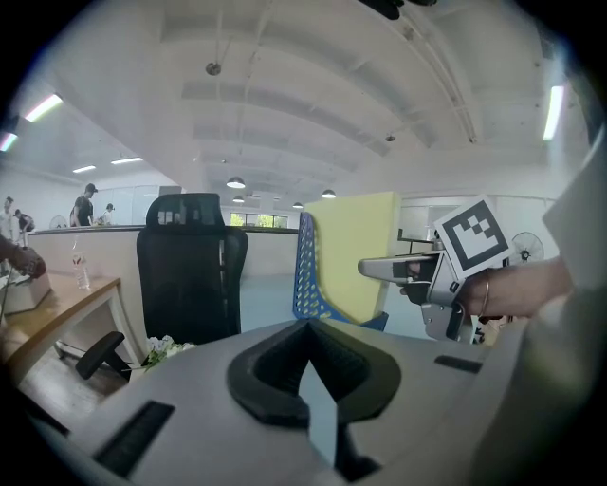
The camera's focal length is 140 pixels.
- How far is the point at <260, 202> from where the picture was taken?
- I'd say 588 cm.
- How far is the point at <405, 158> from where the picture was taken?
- I'd say 319 cm.
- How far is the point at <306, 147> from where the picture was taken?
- I'd say 369 cm.
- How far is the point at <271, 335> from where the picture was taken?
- I'd say 8 cm.
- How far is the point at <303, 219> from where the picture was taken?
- I'd say 37 cm.
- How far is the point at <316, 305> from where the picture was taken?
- I'd say 30 cm.
